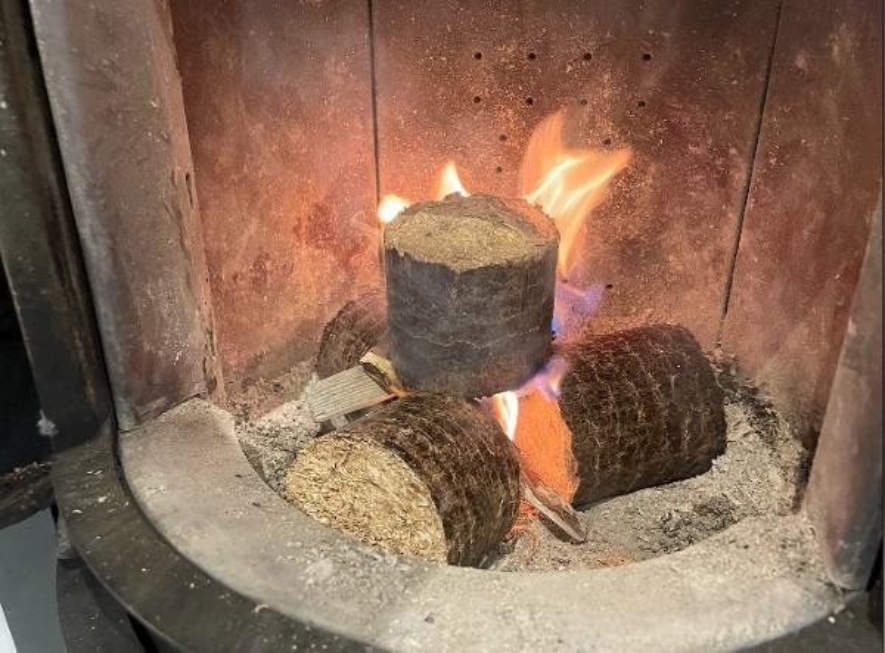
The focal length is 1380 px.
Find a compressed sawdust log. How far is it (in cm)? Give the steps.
Location: (413, 481)
Edges: (289, 472), (516, 484)
Size in the image = √((516 − 289)² + (484 − 472)²) = 227 px
Physical size ≈ 11.5 cm
Depth = focal length × physical size ÷ size in the image = 1380 × 11.5 ÷ 227 = 69.9 cm
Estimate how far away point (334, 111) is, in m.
0.83
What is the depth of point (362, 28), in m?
0.82
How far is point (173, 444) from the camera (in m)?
0.68
